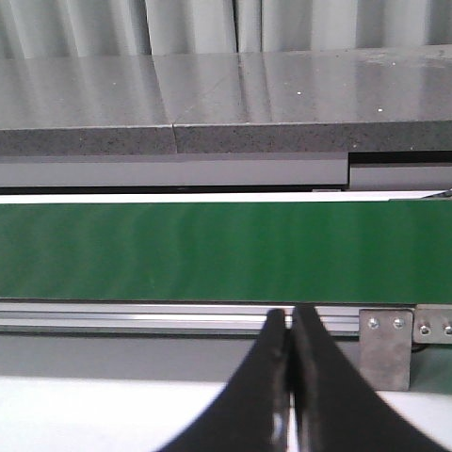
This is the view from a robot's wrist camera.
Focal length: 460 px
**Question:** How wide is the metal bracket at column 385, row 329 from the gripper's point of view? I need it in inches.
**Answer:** 1.3

